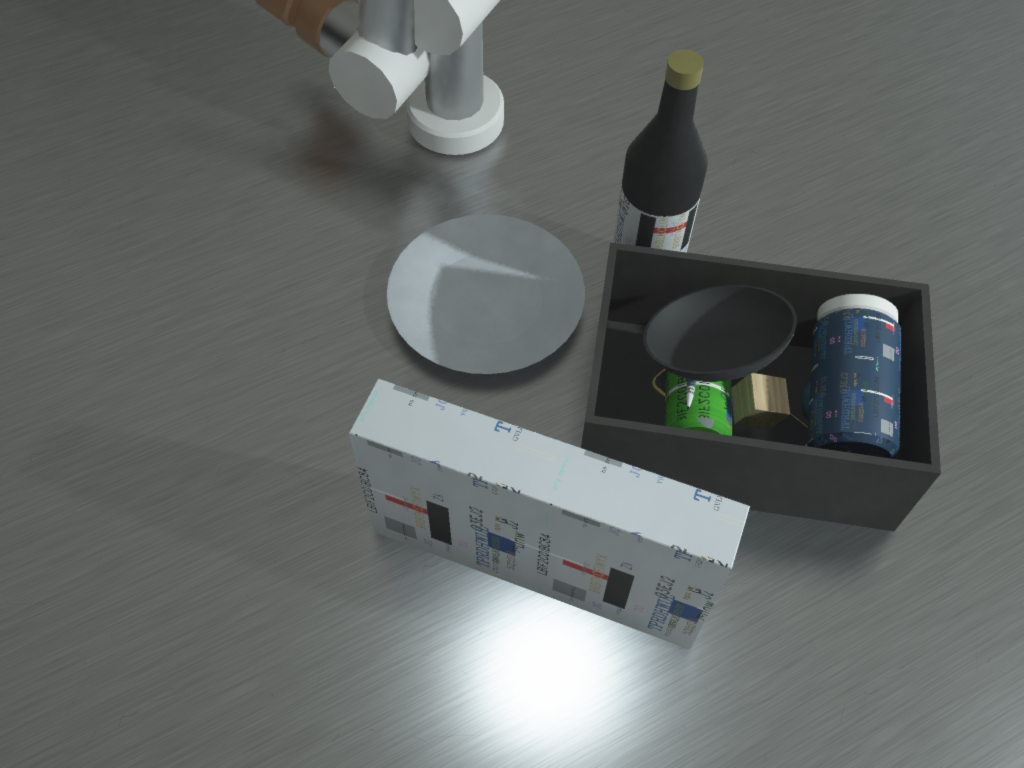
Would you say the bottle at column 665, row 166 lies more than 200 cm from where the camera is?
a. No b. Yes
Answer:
a. No
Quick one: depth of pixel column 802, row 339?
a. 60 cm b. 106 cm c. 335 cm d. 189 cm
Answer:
b. 106 cm
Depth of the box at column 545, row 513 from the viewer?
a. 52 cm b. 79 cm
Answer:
b. 79 cm
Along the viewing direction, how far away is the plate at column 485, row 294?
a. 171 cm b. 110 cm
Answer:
b. 110 cm
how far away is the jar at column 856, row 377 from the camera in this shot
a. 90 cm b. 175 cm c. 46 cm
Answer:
a. 90 cm
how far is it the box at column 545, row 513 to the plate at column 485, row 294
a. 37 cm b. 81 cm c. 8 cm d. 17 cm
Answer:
a. 37 cm
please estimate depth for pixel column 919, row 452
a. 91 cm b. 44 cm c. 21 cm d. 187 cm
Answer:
a. 91 cm
